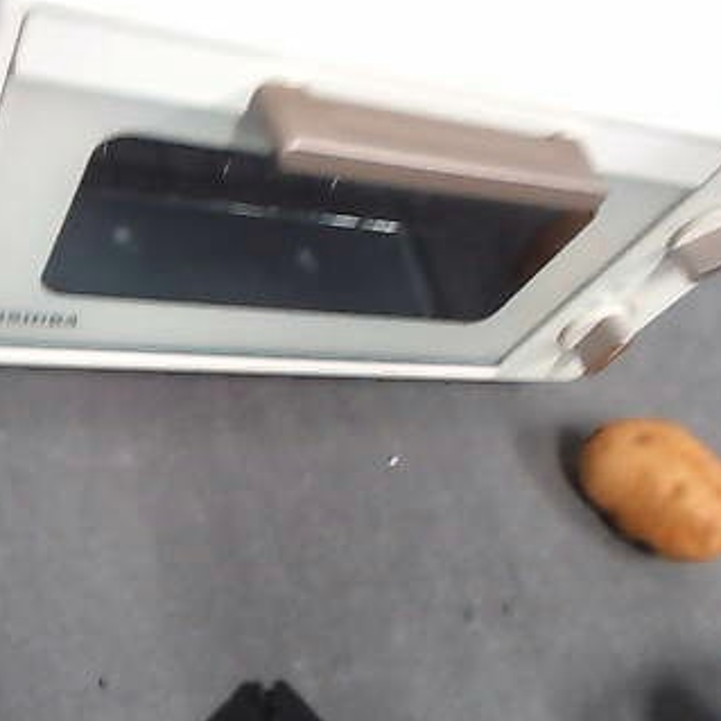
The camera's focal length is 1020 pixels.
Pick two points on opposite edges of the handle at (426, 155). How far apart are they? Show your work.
Real size ≈ 2.6 cm
Opposite edges: (420, 191), (434, 118)
Size in the image = √((434 − 420)² + (191 − 118)²) = 74 px
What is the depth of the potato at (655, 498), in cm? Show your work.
Real size ≈ 6.6 cm
Opposite edges: (623, 534), (705, 444)
Size in the image = √((705 − 623)² + (534 − 444)²) = 122 px
Distance from the camera = focal length × real size ÷ size in the image = 1020 × 6.6 ÷ 122 = 55.2 cm
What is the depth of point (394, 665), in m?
0.472
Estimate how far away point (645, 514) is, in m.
0.557
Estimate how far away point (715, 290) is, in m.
0.738
